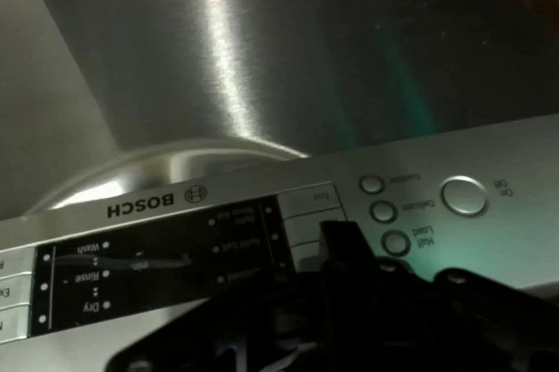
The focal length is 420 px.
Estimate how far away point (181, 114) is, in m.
0.282
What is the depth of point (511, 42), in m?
0.299
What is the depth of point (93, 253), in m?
0.199
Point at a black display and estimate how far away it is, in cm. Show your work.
Location: (149, 265)
Endpoints: (33, 291), (285, 235)
Span in the image = √((285 − 33)² + (291 − 235)²) = 258 px
Physical span ≈ 11.9 cm
Depth = focal length × physical span / span in the image = 420 × 11.9 / 258 = 19.4 cm
